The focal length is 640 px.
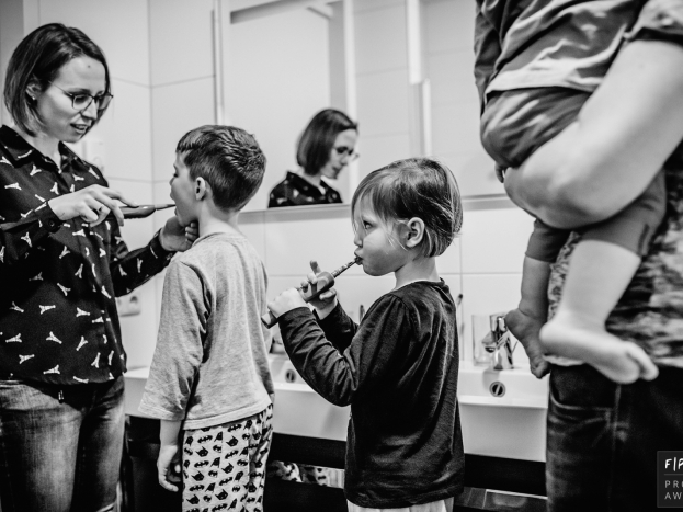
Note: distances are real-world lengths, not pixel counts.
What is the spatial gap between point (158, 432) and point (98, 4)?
1.25 metres

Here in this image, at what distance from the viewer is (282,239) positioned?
1.86m

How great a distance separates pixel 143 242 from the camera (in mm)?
2024

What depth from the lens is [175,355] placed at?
3.73 ft

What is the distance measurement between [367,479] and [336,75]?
1.20 m

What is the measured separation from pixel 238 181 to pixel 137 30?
1.08 metres

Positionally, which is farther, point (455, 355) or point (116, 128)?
point (116, 128)

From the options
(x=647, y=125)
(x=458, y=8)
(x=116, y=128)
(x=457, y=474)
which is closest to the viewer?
(x=647, y=125)

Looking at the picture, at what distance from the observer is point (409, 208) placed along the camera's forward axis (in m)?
0.99

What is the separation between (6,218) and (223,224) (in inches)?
15.5

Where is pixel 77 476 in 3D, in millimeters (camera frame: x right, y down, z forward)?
(-510, 425, 1238)

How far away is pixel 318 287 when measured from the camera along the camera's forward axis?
3.36 ft

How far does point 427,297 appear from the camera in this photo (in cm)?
98

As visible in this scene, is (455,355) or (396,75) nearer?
(455,355)

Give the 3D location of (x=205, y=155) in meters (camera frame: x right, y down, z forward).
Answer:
(-0.26, -0.20, 1.24)

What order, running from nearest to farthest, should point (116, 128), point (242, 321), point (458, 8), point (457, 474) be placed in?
point (457, 474)
point (242, 321)
point (458, 8)
point (116, 128)

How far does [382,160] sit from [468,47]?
0.37 metres

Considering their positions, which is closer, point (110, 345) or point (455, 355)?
point (455, 355)

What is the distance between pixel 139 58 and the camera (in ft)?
6.74

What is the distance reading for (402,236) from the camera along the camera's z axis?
0.99 m

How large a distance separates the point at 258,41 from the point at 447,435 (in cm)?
141

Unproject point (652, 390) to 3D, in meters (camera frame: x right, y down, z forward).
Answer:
(0.22, 0.09, 0.44)

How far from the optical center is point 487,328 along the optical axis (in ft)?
5.11
